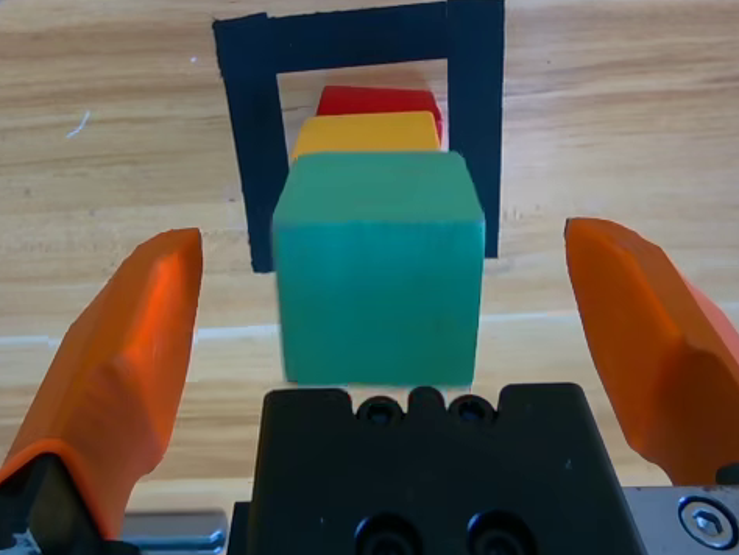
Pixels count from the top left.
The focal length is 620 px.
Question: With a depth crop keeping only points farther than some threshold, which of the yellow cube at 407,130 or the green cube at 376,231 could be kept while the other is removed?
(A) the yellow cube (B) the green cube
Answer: A

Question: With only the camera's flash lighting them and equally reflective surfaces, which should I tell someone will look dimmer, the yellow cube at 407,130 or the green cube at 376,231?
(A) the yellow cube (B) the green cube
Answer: A

